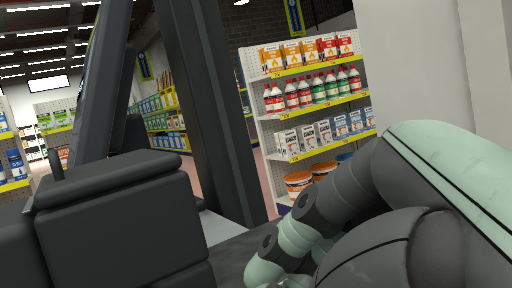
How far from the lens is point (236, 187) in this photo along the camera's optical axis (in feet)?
2.440

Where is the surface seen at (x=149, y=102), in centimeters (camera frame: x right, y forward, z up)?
(-288.5, 998.8, 112.4)

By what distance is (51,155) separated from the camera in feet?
1.022

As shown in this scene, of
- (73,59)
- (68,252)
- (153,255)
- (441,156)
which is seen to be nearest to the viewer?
(441,156)

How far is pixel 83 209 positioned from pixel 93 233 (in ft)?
0.067

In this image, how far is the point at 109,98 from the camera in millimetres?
572

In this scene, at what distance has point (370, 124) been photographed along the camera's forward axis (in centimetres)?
315.6

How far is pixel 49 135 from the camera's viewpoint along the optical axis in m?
4.949

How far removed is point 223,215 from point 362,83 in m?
3.144

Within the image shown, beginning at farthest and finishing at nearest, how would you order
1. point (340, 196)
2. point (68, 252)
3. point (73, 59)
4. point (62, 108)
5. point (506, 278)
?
point (73, 59)
point (62, 108)
point (68, 252)
point (340, 196)
point (506, 278)

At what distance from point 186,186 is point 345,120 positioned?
2.835m

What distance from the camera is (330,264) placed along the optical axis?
0.340 feet

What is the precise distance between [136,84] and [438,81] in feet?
80.623

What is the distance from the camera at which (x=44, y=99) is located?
2175.2 centimetres

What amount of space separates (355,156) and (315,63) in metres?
2.827

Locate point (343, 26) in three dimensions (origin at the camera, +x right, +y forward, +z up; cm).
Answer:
(291.6, 1229.1, 391.6)

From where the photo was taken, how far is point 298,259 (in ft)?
0.613

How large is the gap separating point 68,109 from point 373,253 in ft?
18.444

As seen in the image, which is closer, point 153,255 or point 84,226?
point 84,226

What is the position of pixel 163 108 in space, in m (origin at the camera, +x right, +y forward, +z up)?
(-2.249, 8.964, 0.863)

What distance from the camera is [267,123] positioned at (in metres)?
3.092

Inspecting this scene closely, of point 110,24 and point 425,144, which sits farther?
point 110,24

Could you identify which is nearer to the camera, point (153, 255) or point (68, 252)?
point (68, 252)
